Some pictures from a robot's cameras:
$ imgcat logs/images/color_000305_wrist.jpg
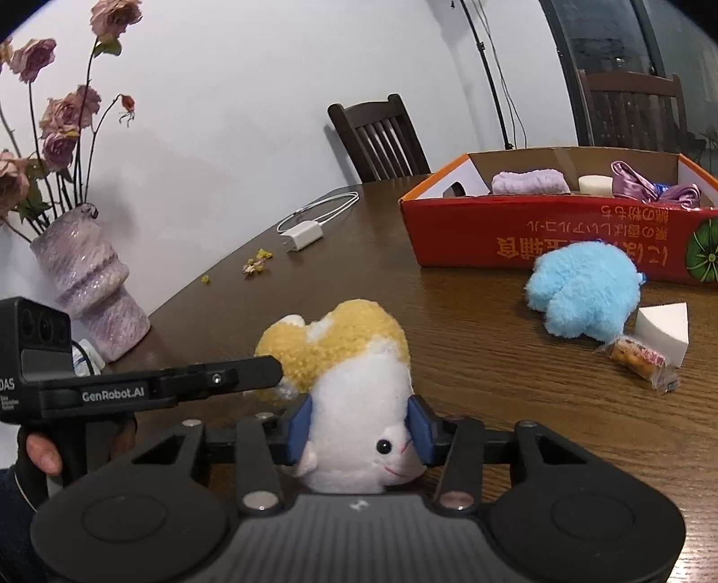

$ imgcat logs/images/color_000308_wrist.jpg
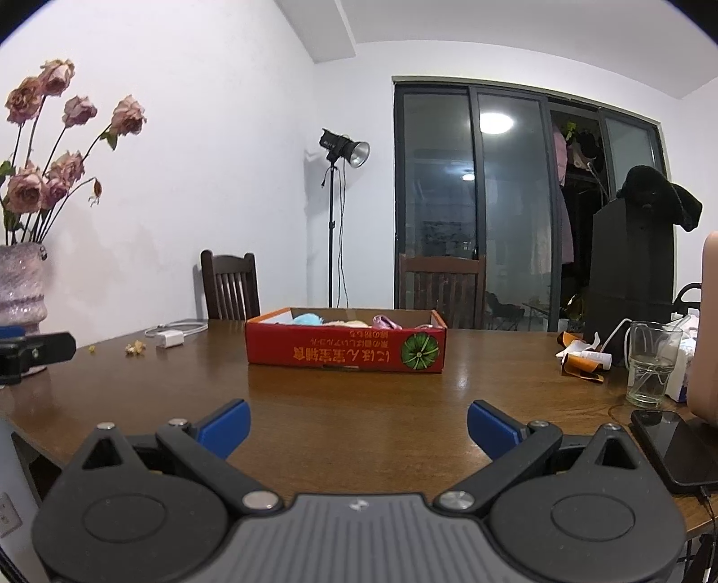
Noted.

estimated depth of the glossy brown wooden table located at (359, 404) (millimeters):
370
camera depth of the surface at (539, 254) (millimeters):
2093
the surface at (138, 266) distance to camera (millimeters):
796
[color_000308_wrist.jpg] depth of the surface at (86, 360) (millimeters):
491
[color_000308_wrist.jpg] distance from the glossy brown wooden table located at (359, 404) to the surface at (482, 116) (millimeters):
2401
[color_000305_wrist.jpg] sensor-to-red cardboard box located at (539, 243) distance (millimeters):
239
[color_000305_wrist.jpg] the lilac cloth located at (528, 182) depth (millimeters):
352
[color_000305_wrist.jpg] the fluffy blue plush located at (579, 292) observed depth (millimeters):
173
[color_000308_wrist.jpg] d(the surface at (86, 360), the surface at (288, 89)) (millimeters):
1870
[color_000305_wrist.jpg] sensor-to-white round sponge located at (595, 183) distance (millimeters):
313
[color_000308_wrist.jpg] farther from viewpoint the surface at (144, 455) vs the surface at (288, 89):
surface at (288, 89)
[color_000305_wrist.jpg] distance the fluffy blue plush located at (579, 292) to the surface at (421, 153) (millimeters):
1060
